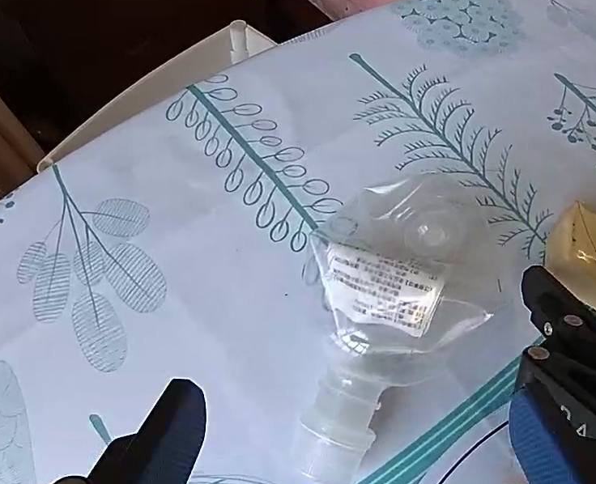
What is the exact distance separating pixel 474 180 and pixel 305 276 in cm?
10.0

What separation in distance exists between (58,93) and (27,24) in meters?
0.17

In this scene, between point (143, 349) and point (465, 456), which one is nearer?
point (465, 456)

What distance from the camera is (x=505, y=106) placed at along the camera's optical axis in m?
0.26

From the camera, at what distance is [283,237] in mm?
234

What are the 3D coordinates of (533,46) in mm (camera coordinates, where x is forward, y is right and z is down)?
(286, 152, -133)

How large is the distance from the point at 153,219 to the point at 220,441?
0.11m

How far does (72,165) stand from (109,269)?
7.4 centimetres

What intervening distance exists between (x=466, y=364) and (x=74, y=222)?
20.7 cm

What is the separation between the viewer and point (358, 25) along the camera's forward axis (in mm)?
296

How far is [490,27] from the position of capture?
0.965ft

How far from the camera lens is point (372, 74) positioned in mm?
276

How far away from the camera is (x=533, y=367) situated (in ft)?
0.45

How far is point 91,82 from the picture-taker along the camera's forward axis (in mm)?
869

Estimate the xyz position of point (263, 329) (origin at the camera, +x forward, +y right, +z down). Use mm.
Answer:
(216, -15, 38)

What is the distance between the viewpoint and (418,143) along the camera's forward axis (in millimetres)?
254

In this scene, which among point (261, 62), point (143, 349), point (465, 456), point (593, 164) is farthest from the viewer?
point (261, 62)

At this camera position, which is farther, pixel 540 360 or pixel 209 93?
pixel 209 93

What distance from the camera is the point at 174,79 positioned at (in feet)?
2.14

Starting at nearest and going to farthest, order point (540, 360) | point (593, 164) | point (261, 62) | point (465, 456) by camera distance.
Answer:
point (540, 360), point (465, 456), point (593, 164), point (261, 62)

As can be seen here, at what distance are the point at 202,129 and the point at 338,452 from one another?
0.586 ft

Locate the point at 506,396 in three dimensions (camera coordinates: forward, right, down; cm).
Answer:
(19.6, 9.0, 6.8)
